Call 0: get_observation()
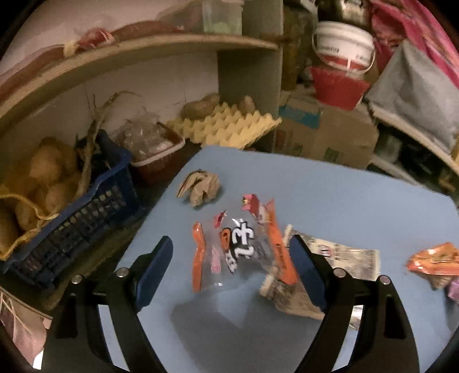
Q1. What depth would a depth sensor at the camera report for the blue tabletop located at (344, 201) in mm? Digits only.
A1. 214

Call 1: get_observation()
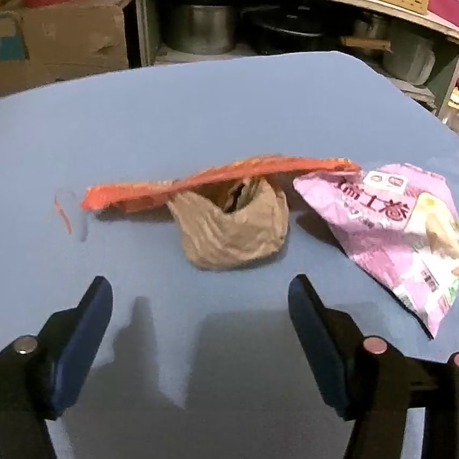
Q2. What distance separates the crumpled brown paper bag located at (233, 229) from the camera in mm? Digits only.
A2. 143

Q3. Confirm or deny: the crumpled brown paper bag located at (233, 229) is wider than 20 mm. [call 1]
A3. yes

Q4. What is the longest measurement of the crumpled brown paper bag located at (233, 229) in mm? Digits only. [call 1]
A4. 52

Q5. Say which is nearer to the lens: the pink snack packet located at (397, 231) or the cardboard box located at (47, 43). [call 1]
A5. pink snack packet

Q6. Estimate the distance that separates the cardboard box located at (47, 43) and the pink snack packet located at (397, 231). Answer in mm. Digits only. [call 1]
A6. 583

